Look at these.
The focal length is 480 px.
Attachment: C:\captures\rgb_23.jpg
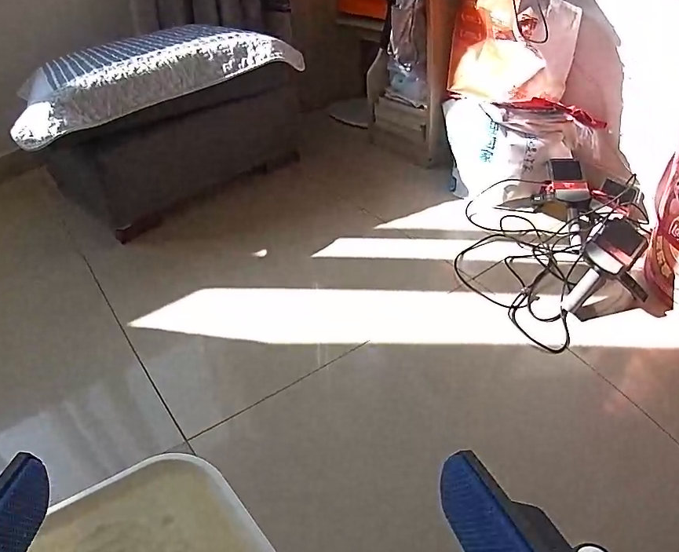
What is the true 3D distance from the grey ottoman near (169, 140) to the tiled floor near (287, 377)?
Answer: 59.0 cm
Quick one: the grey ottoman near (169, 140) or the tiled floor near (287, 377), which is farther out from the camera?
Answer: The grey ottoman
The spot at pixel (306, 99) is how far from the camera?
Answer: 163.0 cm
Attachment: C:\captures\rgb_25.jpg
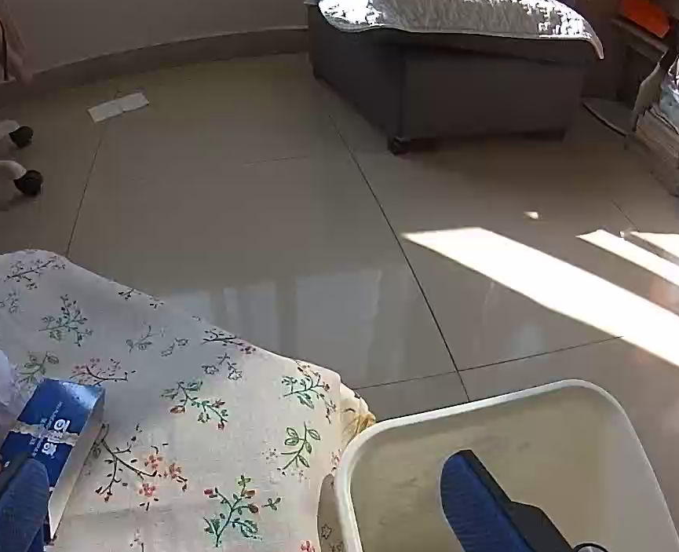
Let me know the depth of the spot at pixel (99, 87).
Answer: 138.6 cm
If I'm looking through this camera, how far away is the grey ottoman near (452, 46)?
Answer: 90.4 cm
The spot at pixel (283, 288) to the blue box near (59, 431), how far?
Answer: 51.1 cm
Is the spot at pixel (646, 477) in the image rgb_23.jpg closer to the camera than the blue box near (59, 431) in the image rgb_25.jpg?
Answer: No
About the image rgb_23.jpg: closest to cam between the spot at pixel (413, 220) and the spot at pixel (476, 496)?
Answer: The spot at pixel (476, 496)
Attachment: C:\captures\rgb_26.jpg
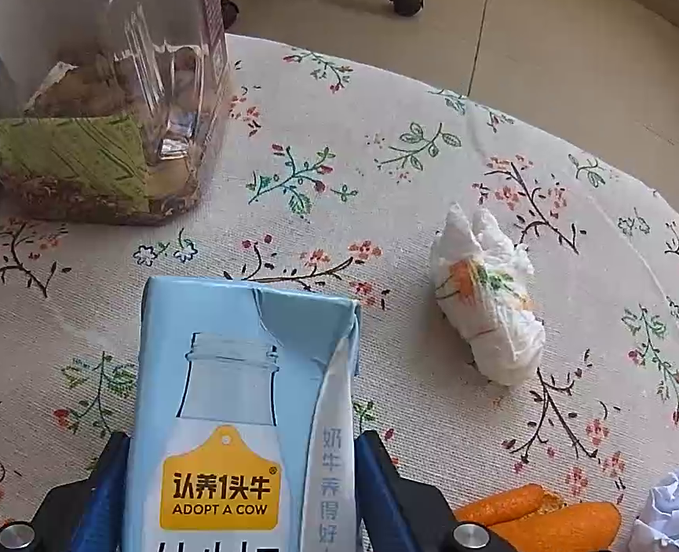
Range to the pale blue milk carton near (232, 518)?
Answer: 8.7 cm
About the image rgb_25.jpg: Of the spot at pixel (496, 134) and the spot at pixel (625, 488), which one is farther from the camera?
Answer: The spot at pixel (496, 134)
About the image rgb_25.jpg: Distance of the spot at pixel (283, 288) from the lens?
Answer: 74.9 cm
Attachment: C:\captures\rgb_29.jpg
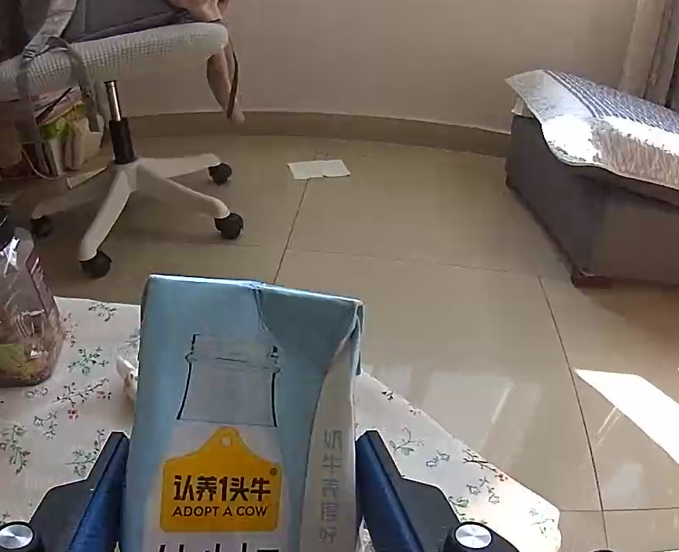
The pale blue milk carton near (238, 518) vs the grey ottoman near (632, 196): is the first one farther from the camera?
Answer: No
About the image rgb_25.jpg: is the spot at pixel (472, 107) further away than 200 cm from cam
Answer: No
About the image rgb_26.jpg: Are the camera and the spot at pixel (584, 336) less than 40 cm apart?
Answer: Yes
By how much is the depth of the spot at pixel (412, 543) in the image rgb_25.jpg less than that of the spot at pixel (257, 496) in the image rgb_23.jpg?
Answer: 14.4 cm
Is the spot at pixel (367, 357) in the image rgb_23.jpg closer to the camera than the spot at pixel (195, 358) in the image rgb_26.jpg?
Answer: No
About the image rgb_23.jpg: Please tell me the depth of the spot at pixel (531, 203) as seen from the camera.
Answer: 108.6 cm
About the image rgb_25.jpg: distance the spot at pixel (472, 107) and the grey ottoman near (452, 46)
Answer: 16.3 cm
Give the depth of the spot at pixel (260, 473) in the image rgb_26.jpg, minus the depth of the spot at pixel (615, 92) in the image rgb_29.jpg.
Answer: -108.3 cm
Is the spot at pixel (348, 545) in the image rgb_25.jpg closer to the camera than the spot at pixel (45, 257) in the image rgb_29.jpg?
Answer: Yes
